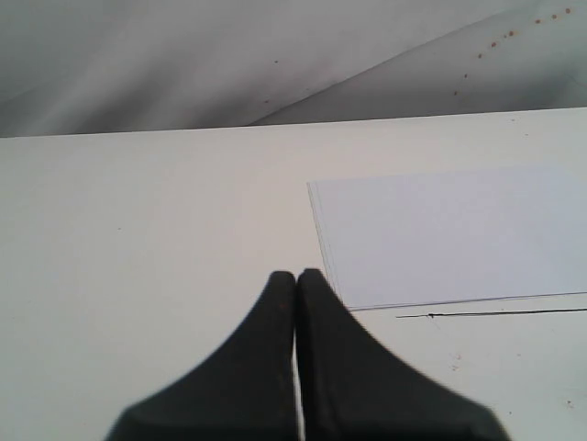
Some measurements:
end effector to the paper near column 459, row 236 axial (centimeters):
30.3
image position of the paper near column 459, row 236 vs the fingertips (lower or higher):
higher
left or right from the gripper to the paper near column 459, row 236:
right
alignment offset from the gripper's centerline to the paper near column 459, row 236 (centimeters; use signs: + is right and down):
[16.3, 11.8]
